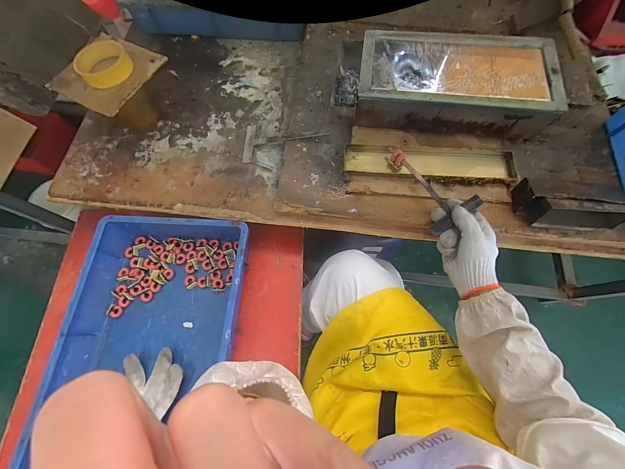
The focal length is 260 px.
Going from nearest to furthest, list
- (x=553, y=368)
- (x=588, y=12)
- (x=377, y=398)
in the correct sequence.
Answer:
(x=553, y=368) → (x=377, y=398) → (x=588, y=12)

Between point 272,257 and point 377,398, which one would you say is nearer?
point 377,398

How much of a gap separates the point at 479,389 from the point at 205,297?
497 mm

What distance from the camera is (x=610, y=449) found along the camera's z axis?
0.254 metres

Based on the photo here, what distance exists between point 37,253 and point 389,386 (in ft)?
5.794

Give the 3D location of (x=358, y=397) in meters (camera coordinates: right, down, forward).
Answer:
(0.073, 0.260, 0.421)

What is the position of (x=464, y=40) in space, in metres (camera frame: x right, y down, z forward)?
(0.279, -0.355, 0.485)

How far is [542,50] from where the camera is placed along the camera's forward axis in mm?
465

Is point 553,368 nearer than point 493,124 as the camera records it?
Yes

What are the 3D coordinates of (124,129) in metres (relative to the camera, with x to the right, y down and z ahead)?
(-0.410, -0.229, 0.577)

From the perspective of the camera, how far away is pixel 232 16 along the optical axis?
0.632 metres

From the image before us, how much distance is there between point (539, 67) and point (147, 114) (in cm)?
74.5

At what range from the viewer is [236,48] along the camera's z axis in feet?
2.159

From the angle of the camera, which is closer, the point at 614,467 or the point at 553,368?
the point at 614,467

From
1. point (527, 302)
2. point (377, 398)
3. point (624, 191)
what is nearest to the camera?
point (377, 398)

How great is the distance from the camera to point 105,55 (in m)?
0.477

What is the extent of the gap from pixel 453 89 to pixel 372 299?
0.378 meters

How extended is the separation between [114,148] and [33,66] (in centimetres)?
42.4

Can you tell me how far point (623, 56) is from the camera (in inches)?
22.33

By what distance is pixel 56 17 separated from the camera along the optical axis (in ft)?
2.426

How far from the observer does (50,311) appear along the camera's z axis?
1.744 feet

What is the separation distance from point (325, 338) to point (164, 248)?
0.376 m

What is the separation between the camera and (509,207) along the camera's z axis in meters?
0.458
